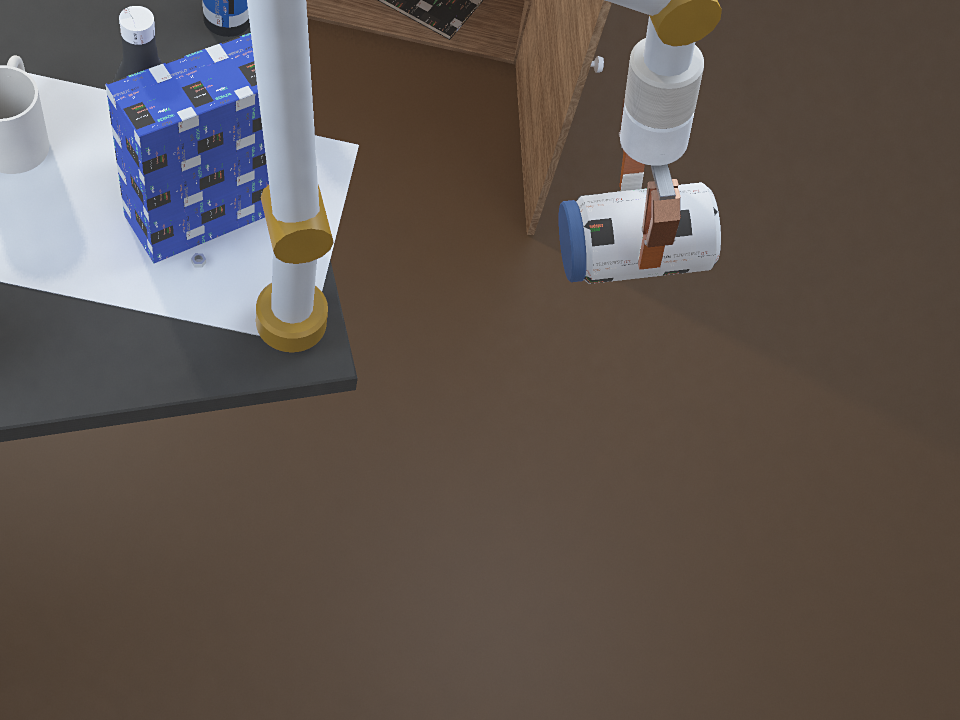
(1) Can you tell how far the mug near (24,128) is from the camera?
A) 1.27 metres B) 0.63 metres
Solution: A
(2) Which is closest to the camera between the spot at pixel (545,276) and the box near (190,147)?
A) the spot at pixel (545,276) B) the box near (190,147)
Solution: B
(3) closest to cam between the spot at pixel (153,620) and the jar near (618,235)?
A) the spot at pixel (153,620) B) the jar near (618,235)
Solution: B
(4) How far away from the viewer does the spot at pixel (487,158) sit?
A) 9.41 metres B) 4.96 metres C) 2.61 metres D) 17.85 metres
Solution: C
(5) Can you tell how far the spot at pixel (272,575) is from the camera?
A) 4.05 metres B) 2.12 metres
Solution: B
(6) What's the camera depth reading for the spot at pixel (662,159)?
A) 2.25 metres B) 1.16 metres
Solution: B
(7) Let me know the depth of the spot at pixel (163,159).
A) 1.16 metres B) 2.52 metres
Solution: A
